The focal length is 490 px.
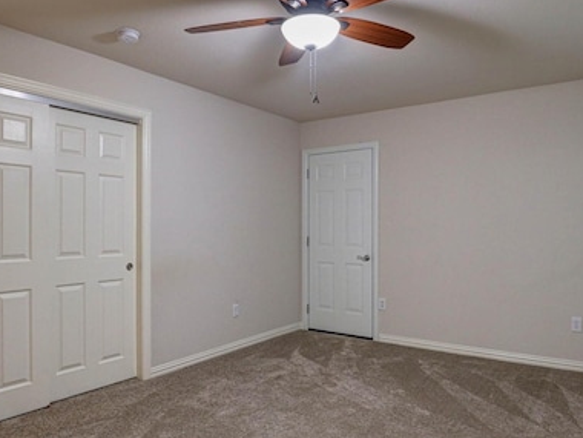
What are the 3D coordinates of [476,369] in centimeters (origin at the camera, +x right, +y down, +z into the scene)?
(151, 123, 407)

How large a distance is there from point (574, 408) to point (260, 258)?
288 centimetres

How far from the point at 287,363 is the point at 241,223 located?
138 centimetres

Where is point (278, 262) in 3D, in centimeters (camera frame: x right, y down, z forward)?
(-15, 46, 523)

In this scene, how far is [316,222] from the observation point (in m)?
5.47

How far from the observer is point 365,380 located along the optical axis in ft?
12.5

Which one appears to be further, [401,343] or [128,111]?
[401,343]

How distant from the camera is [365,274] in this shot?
515 cm

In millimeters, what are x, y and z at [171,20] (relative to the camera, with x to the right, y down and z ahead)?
(-706, -1156, 2805)

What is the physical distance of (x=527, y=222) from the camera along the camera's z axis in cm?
432

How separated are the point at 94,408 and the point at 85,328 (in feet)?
1.85

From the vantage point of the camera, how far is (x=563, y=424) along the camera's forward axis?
9.82 ft

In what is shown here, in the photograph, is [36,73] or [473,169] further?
[473,169]

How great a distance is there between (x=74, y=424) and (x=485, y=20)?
3.40 metres

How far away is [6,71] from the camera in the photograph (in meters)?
2.89

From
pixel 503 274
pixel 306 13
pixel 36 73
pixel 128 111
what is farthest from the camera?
pixel 503 274

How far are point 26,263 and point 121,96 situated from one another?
1.38 metres

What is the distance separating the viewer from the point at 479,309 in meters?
4.52

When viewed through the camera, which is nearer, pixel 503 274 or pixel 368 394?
pixel 368 394

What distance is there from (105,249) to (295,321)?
8.43 ft

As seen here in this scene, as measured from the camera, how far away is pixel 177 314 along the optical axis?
4.02 meters

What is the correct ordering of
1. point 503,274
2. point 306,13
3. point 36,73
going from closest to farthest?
point 306,13 < point 36,73 < point 503,274

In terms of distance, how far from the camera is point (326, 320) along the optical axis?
541cm
